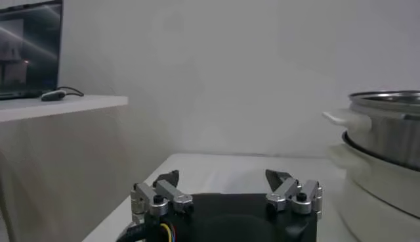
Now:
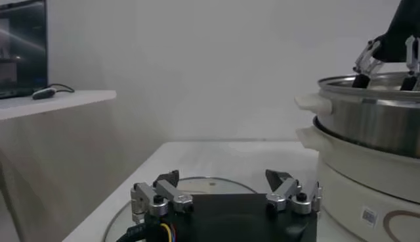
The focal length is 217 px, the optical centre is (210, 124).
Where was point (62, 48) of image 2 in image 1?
[74, 52]
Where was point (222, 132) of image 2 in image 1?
[233, 145]
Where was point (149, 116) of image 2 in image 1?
[157, 125]
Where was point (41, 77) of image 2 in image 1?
[50, 79]
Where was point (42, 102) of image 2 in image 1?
[50, 104]
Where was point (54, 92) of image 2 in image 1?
[64, 94]
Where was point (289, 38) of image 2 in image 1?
[307, 51]
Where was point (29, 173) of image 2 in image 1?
[29, 178]
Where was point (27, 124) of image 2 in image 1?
[31, 127]
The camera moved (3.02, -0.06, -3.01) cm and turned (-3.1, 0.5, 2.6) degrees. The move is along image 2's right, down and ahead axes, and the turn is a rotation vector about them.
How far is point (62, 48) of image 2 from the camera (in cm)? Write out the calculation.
Match in image 1: (74, 52)
Lens distortion: small
With the camera's turn undone = (74, 52) rotated by (3.1, -0.5, -2.6) degrees = (65, 45)
Parallax in x = 65 - 62 = 3 px, too small to triangulate
Depth: about 79.6 cm
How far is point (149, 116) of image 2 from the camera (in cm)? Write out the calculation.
Match in image 1: (157, 125)
Lens distortion: small
With the camera's turn undone = (157, 125) rotated by (3.1, -0.5, -2.6) degrees = (155, 116)
Parallax in x = 155 - 149 = 6 px, too small to triangulate
Depth: about 80.0 cm
